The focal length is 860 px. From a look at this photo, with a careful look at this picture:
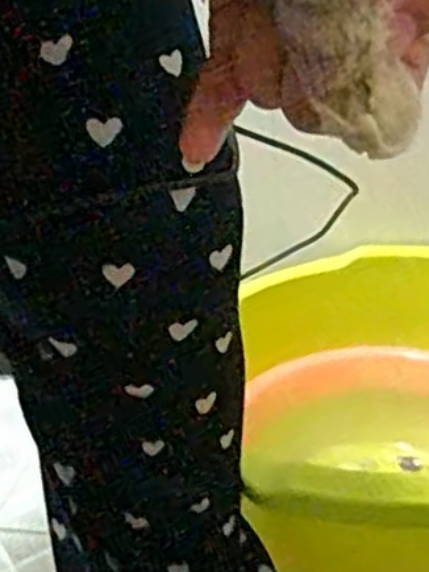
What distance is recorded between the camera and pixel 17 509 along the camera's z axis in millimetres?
1045

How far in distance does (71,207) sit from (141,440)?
158 mm

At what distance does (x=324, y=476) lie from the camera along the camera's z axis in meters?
0.609

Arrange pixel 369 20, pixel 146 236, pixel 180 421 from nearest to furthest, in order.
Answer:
1. pixel 369 20
2. pixel 146 236
3. pixel 180 421

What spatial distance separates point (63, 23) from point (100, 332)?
6.35 inches

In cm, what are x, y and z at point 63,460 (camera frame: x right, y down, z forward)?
(-9.4, 10.9, 54.0)

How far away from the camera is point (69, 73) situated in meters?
0.413

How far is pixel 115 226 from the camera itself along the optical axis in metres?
0.441

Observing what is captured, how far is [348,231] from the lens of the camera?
1025 mm

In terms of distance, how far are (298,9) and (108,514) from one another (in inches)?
15.78

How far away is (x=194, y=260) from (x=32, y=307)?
0.302 ft

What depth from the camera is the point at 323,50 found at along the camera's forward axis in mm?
238

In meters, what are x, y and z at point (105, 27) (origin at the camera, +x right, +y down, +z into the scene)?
(-0.052, -0.123, 0.420)

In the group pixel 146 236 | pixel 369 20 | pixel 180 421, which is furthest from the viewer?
pixel 180 421

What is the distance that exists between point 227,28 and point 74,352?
0.799 ft

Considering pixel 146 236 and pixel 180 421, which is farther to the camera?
pixel 180 421

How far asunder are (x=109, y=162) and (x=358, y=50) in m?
0.209

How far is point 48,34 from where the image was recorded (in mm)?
411

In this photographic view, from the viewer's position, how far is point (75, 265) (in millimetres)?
453

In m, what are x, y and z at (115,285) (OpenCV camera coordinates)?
(-0.052, 0.000, 0.452)

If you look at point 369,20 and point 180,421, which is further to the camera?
point 180,421

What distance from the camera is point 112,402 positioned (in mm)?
500
